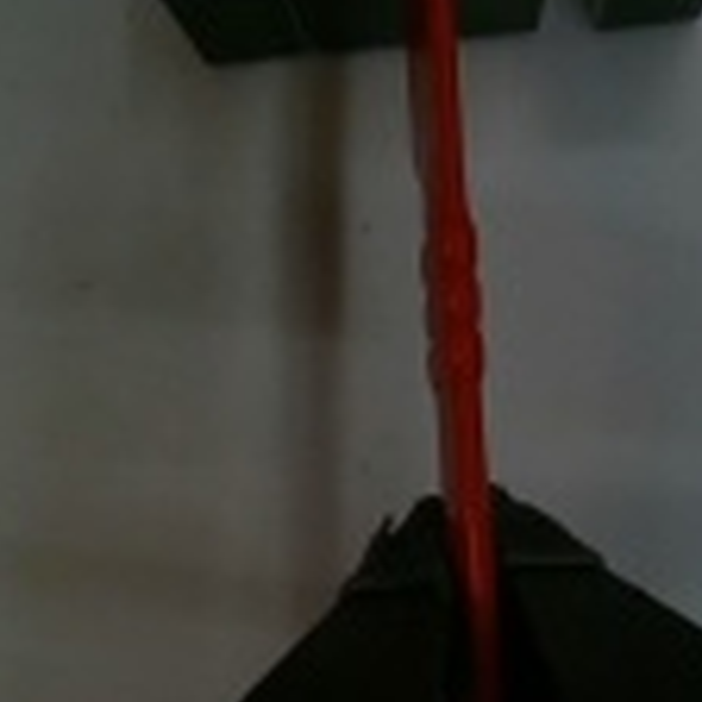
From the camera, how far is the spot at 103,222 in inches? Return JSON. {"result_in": 8.2}
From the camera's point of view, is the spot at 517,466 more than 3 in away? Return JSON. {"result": true}
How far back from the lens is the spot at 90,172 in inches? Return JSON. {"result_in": 8.2}
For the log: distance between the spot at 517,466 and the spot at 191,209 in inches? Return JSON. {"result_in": 3.0}
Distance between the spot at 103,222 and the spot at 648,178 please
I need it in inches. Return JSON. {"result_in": 4.4}
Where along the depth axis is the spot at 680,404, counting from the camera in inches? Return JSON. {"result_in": 7.5}
